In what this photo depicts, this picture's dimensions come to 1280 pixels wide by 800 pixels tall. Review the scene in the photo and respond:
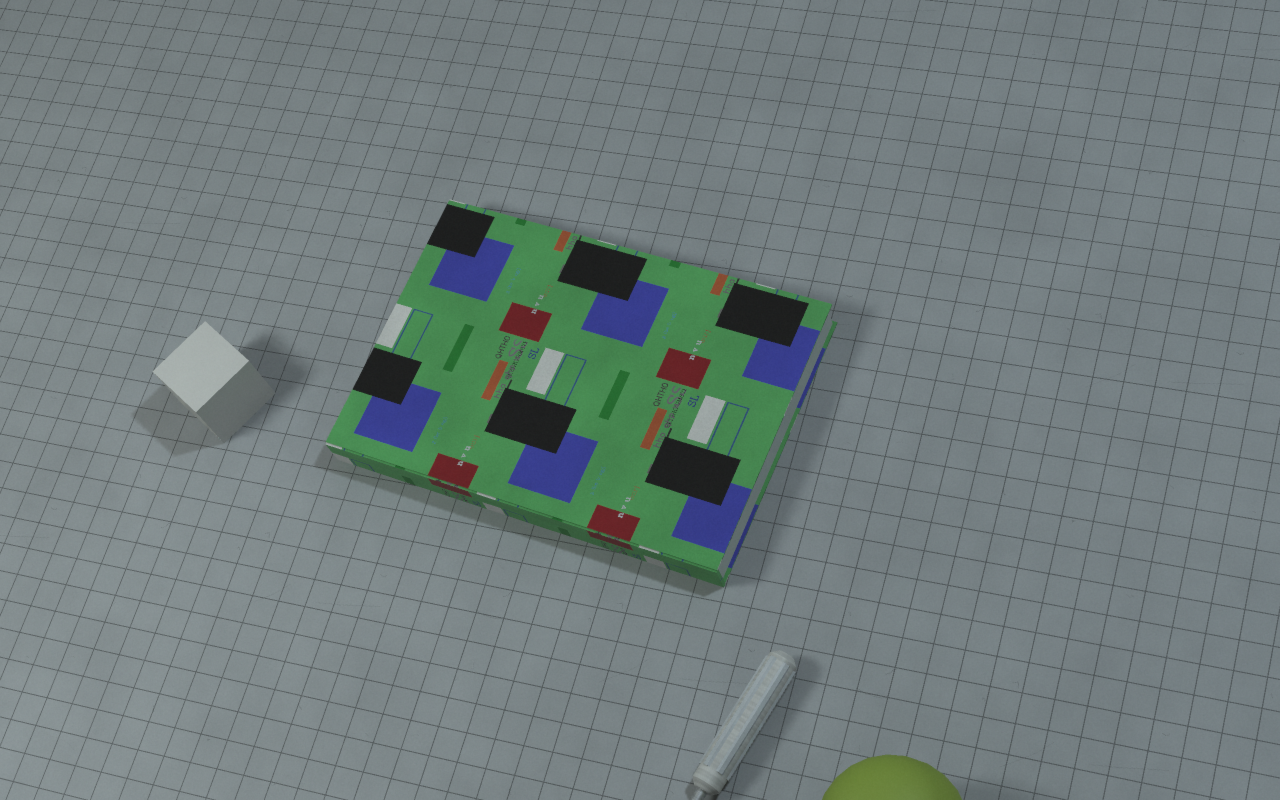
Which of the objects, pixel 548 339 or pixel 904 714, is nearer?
pixel 904 714

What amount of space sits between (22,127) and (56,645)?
0.335 metres

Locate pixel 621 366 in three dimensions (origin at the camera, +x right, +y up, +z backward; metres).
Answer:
(-0.009, 0.017, -1.098)

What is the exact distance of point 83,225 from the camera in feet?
4.068

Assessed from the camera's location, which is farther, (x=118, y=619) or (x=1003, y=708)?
(x=118, y=619)

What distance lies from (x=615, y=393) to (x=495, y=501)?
0.265 feet

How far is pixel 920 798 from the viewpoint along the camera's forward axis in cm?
92.7

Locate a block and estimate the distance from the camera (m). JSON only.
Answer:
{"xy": [214, 382], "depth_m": 1.126}

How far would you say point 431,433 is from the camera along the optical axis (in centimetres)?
110.5

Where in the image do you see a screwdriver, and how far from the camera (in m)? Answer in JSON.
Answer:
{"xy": [743, 724], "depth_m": 1.006}

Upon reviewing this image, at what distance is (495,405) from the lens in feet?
3.622

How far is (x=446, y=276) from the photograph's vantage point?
1145 millimetres

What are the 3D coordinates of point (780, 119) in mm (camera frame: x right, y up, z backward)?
(75, 150, -1168)

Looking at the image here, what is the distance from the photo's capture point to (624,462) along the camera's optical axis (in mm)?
1074

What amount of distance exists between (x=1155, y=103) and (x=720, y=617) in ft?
1.150

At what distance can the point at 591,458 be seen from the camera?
1.079 metres

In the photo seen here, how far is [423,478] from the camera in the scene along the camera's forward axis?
1099 mm

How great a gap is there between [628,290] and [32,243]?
36.4 cm

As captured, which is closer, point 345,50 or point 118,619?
point 118,619
